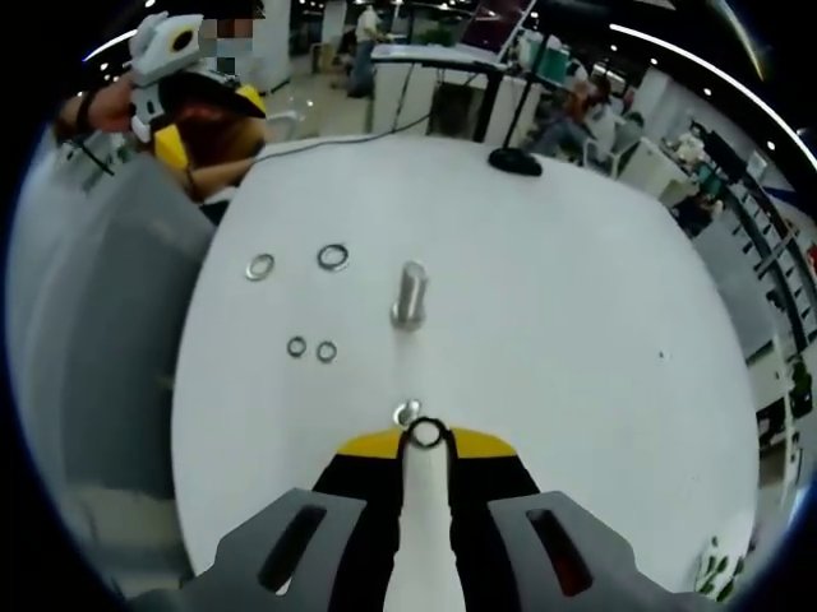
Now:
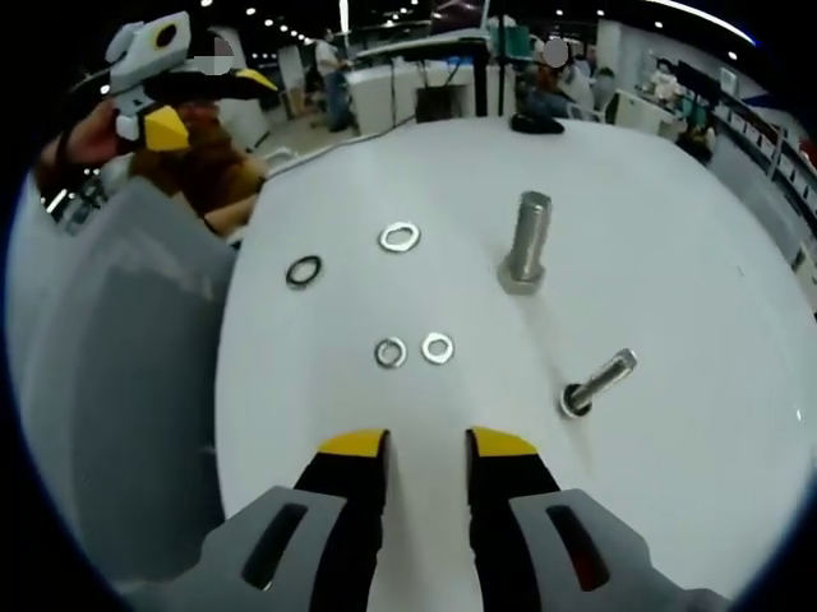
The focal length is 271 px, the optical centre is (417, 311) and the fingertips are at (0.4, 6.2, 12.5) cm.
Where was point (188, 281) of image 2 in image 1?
[174, 241]
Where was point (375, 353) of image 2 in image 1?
[289, 344]
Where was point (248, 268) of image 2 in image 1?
[219, 252]
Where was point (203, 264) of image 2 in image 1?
[187, 238]
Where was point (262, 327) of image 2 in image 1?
[221, 304]
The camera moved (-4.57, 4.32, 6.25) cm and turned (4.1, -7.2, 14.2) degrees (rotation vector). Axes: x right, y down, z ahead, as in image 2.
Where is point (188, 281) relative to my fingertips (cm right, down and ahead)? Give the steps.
Match in image 1: (174, 241)
Lens distortion: too large to triangulate
Estimated depth ≈ 18.9 cm
Right of the camera ≈ -21.9 cm
Down from the camera ≈ -2.9 cm
Offset = (right, down, depth) - fingertips = (-21.9, -2.9, 18.9) - (0.4, 6.2, 12.5) = (-22.3, -9.1, 6.4) cm
Between the fingers? no
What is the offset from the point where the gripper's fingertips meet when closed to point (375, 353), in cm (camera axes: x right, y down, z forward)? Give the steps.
Match in image 1: (289, 344)
Lens distortion: too large to triangulate
Estimated depth ≈ 16.0 cm
Right of the camera = (x - centre x) · depth / focal length = (375 - 417) · 16.0 / 271 = -2.5 cm
Down from the camera = (y - centre y) · depth / focal length = (353 - 311) · 16.0 / 271 = 2.5 cm
Offset = (right, down, depth) - fingertips = (-2.5, 2.5, 16.0) - (0.4, 6.2, 12.5) = (-2.9, -3.7, 3.5) cm
Between the fingers? no
